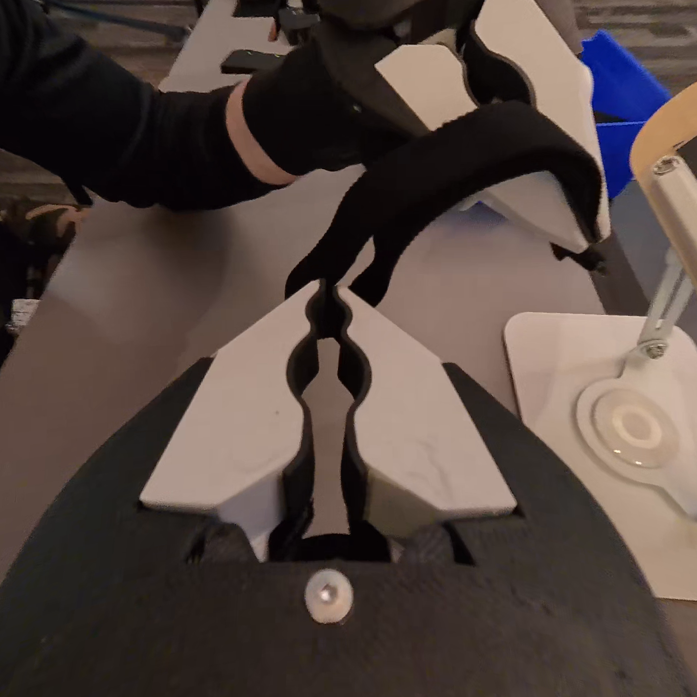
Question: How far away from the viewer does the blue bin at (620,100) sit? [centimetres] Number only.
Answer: 46.8

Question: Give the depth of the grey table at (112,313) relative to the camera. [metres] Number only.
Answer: 0.386

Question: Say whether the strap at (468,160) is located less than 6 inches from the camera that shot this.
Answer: Yes

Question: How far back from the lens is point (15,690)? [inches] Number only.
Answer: 1.7

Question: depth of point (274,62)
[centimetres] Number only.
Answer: 64.4

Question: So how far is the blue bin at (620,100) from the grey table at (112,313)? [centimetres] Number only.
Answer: 62.4

